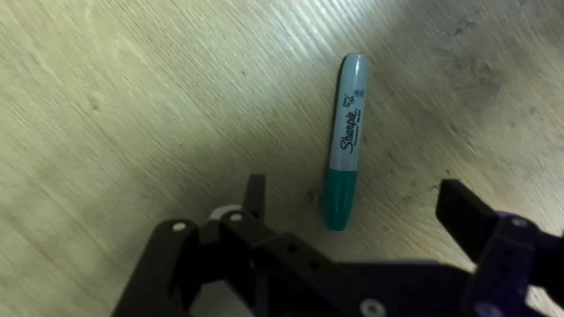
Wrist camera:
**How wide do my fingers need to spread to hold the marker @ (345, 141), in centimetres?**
around 2.2 cm

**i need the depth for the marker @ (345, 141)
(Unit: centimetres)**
around 23.7 cm

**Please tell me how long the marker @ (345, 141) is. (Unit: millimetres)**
around 134 mm

